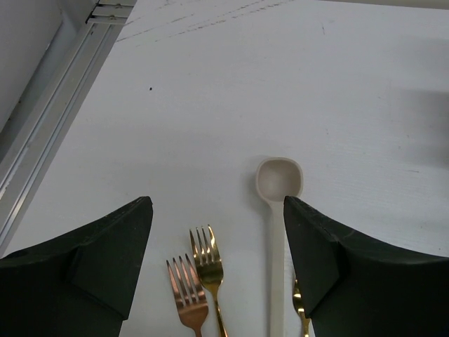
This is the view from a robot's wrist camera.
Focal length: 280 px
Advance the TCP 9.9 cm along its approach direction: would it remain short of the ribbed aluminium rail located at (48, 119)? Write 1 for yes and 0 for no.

1

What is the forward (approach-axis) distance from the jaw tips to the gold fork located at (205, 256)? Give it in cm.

Around 1.8 cm forward.

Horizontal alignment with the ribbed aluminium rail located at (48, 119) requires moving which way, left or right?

Left, as far as I can tell.

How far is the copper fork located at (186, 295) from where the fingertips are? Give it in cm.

13.3 cm from the fingertips.

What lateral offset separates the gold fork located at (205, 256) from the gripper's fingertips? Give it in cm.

It's 1.4 cm to the left.

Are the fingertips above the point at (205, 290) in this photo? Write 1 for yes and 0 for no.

1.

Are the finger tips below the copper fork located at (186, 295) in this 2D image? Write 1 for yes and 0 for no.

0.

